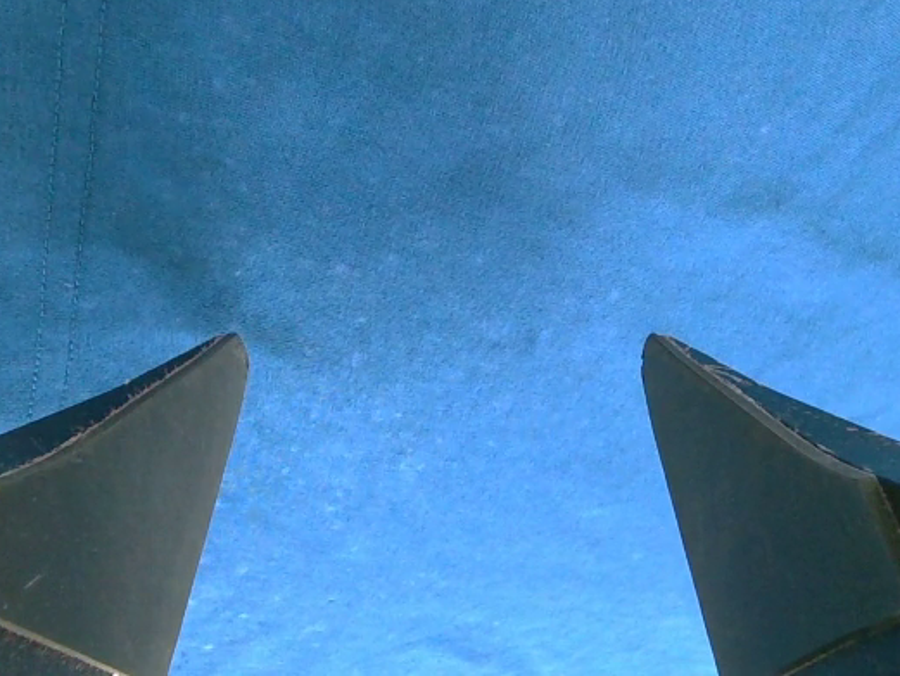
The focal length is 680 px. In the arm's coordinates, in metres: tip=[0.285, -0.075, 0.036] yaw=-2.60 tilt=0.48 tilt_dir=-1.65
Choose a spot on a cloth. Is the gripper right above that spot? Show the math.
Cloth: pixel (446, 123)
Going straight down, the gripper lands at: (412, 292)
Offset right in the image ≈ 0.010 m
Offset up in the image ≈ 0.043 m
Image right, in the arm's axes = (cos(yaw), sin(yaw)) = (cos(-2.60), sin(-2.60)) = (-0.857, -0.516)
Image up, in the arm's axes = (-sin(yaw), cos(yaw)) = (0.516, -0.857)
Move = offset right * image right + offset up * image up = 0.010 * (-0.857, -0.516) + 0.043 * (0.516, -0.857) = (0.014, -0.042) m
Goal = tip + move = (0.285, -0.075) + (0.014, -0.042) = (0.299, -0.117) m
Length of the move = sqrt(0.014^2 + (-0.042)^2) = 0.044 m
Lined up (within 0.02 m)? 0.044 >= 0.02, so no
